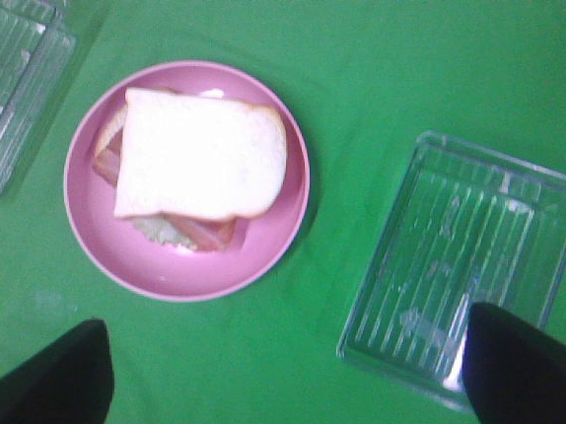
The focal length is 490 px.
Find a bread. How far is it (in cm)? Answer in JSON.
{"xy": [204, 158], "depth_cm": 38.4}
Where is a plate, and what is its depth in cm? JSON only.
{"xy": [158, 271], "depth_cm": 42.2}
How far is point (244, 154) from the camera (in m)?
0.381
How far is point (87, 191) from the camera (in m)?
0.426
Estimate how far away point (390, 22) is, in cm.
45.4
